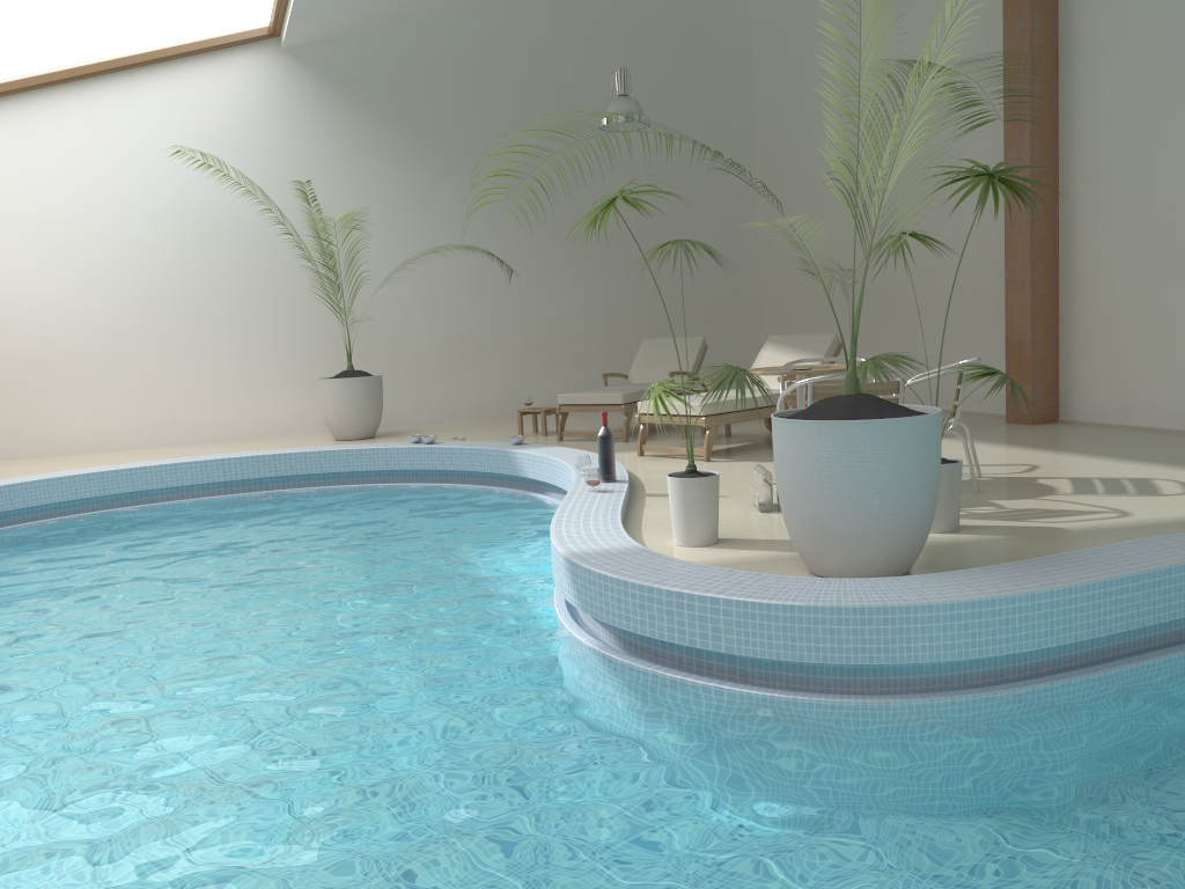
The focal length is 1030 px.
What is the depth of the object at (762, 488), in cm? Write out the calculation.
Edge pixels: (761, 464), (762, 512)
True span ~ 26.0 cm
Span in the image = sqrt((762 - 761)**2 + (512 - 464)**2) = 48 px
Depth = focal length * true span / span in the image = 1030 * 26.0 / 48 = 557.9 cm
